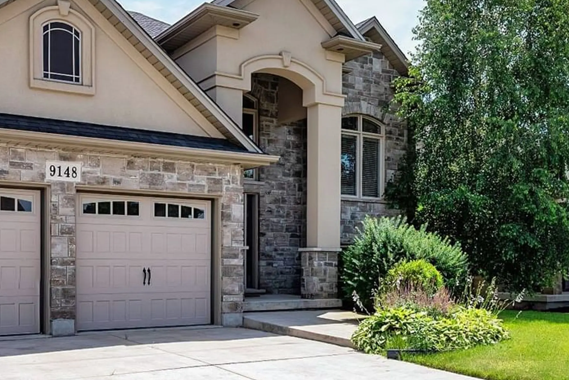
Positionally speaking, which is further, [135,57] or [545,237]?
[545,237]

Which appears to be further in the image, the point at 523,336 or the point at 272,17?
the point at 272,17

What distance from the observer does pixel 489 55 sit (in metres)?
17.2

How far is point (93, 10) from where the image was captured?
11.8 meters

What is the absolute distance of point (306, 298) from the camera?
15632 millimetres

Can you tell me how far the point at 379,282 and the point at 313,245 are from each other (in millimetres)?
2043

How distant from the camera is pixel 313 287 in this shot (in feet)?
51.5

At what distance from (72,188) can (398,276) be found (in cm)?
589

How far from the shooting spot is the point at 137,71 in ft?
40.9

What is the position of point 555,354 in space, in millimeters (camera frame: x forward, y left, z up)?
(10089, -3588, -2198)

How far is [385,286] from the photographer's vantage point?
42.6 ft

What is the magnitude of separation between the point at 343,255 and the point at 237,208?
10.4 ft

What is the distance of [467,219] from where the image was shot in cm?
1768

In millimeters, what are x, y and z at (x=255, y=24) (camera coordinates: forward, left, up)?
(15292, 648, 3617)

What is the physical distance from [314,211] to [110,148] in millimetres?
5865

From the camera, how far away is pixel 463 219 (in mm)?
17748

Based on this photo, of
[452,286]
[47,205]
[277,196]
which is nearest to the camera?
[47,205]

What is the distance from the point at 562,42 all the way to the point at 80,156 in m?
11.7

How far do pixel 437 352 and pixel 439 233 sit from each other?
802cm

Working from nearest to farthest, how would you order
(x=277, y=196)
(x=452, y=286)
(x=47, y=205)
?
(x=47, y=205)
(x=452, y=286)
(x=277, y=196)

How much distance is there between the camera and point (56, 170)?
10956 mm

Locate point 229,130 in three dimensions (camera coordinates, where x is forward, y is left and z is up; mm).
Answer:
(13373, 1059, 1135)

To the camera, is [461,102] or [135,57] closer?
[135,57]
